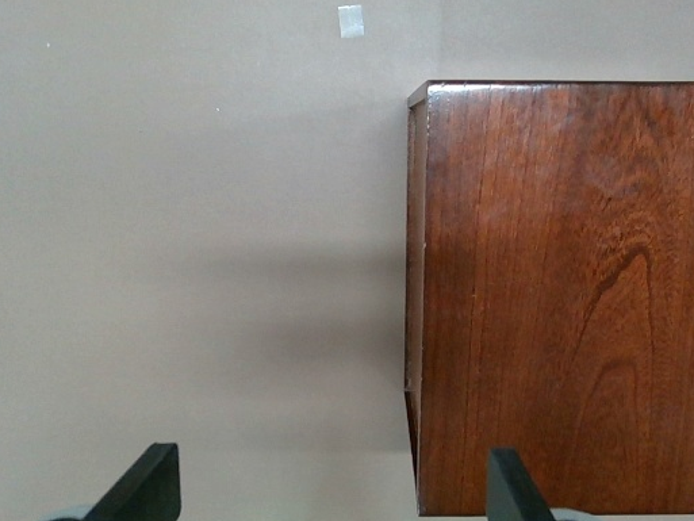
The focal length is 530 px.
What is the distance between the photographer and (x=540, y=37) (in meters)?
0.531

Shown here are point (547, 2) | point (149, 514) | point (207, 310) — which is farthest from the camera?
point (207, 310)

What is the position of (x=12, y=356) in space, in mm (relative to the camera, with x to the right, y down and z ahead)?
(-401, 115, 642)

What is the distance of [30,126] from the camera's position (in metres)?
0.575

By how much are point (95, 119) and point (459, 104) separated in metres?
0.413

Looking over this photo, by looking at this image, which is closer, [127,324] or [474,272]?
[474,272]

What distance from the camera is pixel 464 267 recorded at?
37.7 cm

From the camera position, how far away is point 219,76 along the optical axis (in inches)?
21.80

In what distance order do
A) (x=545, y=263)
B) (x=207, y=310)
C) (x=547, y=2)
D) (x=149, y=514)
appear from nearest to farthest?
(x=149, y=514) → (x=545, y=263) → (x=547, y=2) → (x=207, y=310)

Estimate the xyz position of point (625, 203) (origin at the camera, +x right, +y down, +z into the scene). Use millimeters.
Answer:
(197, -40, 361)

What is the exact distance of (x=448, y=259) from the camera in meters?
0.376

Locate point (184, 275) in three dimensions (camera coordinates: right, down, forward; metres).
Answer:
(-0.186, 0.017, 0.609)

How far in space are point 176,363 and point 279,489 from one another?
210 millimetres

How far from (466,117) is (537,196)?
7.6 cm

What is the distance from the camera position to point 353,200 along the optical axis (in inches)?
22.84

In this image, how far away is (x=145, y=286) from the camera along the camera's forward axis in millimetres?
614

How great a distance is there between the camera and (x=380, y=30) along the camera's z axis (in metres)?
0.536

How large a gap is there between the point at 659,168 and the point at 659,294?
0.305ft

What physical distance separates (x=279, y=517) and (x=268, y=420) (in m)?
0.143

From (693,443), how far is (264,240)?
1.474ft

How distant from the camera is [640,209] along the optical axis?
0.362m

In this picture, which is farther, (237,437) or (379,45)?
(237,437)

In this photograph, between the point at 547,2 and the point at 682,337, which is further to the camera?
the point at 547,2
